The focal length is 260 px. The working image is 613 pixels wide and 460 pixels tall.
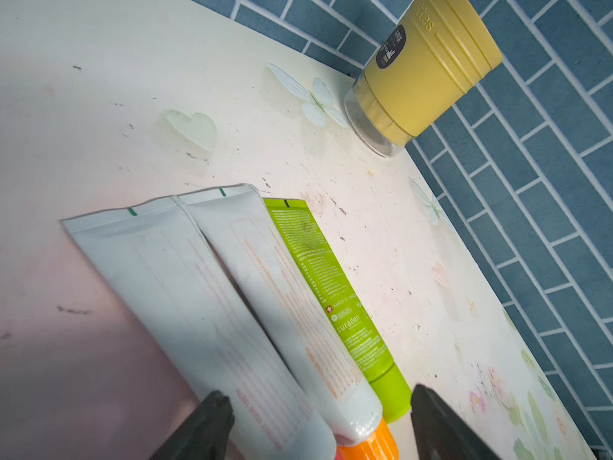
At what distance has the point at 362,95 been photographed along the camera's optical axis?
1.111ft

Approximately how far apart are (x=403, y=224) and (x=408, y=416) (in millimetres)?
198

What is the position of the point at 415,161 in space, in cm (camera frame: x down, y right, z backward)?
(-13.1, 22.6, -52.3)

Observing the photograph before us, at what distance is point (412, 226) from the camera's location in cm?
33.1

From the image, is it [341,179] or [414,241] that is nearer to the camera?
[341,179]

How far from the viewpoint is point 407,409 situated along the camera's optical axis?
14.9 centimetres

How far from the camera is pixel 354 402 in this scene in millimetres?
126

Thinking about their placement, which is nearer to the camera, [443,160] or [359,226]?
[359,226]

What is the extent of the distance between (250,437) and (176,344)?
0.156ft

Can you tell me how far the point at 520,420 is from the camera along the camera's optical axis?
10.65 inches

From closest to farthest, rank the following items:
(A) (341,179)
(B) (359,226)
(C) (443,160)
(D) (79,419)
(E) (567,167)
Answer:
(D) (79,419), (B) (359,226), (A) (341,179), (E) (567,167), (C) (443,160)

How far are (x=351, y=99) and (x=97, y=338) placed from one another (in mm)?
356

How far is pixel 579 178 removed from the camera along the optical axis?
0.358m

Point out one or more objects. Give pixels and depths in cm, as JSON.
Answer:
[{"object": "orange cap", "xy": [370, 444], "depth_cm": 12.1}]

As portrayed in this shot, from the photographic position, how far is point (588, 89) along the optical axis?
0.340 meters

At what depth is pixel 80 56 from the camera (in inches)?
6.47

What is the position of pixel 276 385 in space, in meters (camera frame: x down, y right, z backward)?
(0.066, -0.013, -0.115)

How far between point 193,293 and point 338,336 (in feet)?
0.274
